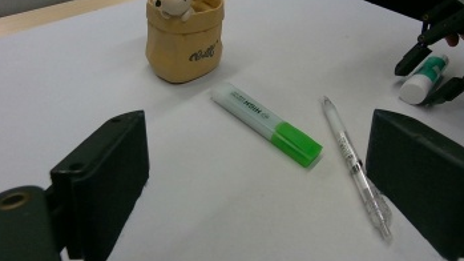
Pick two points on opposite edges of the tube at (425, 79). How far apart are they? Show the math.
Real size ≈ 2.7 cm
Edges: (415, 70), (432, 86)
Size in the image = √((432 - 415)² + (86 - 70)²) = 23 px
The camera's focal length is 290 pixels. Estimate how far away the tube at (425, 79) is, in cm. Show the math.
Depth = focal length × real size / size in the image = 290 × 2.7 / 23 = 34.0 cm
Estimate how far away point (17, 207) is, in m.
0.06
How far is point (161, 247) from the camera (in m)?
0.19
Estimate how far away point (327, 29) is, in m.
0.44
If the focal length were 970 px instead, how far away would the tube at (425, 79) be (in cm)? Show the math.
Depth = focal length × real size / size in the image = 970 × 2.7 / 23 = 113.9 cm
